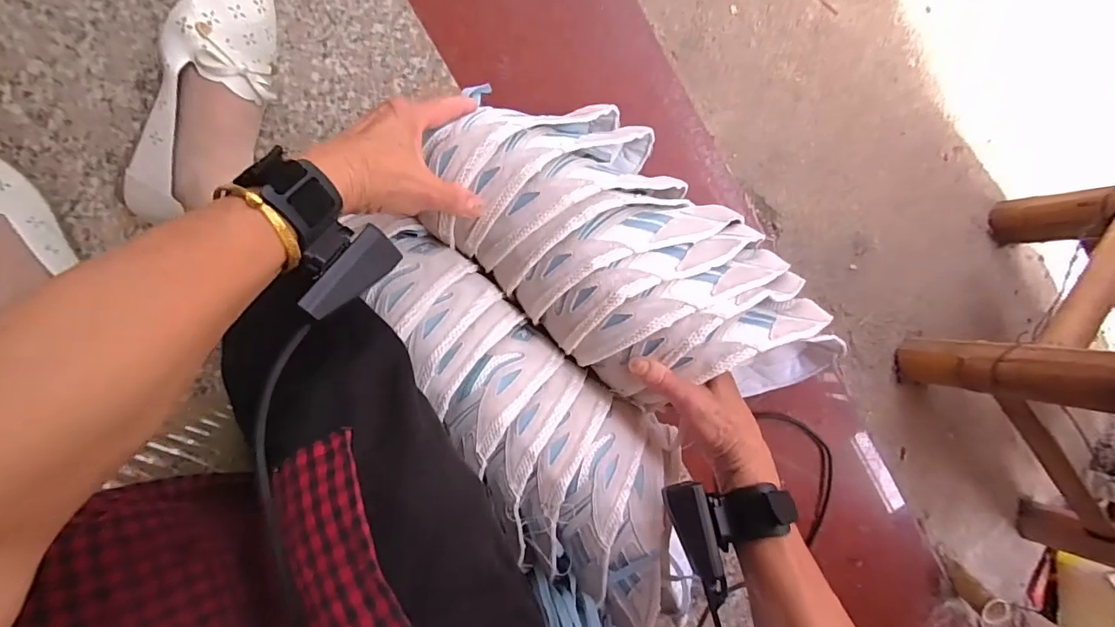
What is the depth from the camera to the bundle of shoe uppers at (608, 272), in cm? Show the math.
Opposite edges: (471, 111), (779, 387)
Physical size parallel to the image plane: about 38.5 cm
Size in pixels = sqrt((779 - 471)^2 + (387 - 111)^2) = 414 px
Focal length: about 470 px
Distance = focal length * physical size / size in pixels = 470 * 38.5 / 414 = 43.7 cm
